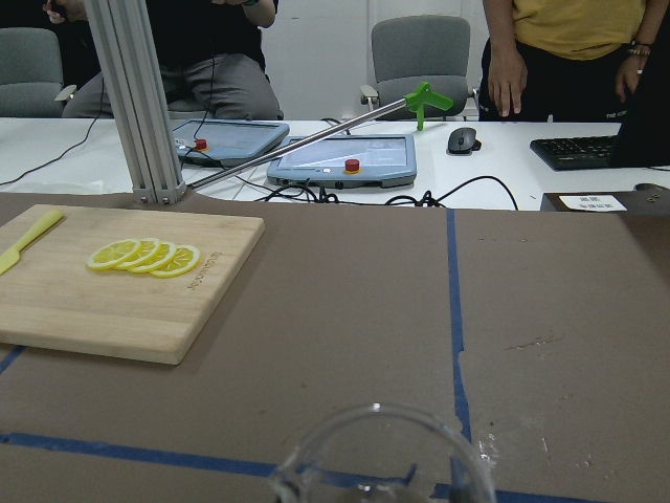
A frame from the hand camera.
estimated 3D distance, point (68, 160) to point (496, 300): 1068 mm
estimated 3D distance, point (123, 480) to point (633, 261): 530 mm
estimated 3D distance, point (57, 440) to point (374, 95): 1868 mm
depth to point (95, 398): 393 mm
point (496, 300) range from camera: 480 mm
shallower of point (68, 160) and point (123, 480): Point (123, 480)
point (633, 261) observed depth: 526 mm
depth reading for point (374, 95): 2015 mm
